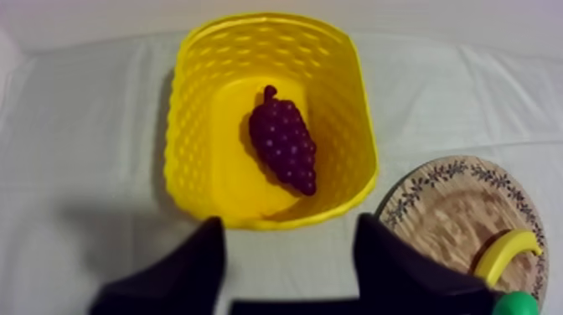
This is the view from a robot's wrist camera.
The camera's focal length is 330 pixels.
Who is nearer to the camera, the yellow basket at x=188, y=151 or point x=446, y=156?

The yellow basket at x=188, y=151

Estimate depth: point x=292, y=89. I need it in inches.

17.1 inches

Give the depth of point x=513, y=242 relative to the camera. I need it in inches.

13.7 inches

What distance is point x=293, y=164 from the camera at, in inches?

14.1 inches

Tell which is farther away: point x=435, y=144 or point x=340, y=116.

Point x=435, y=144

Tell me how far into the scene point x=520, y=166 sits, measured from the camera. I need it in inches.

17.1 inches

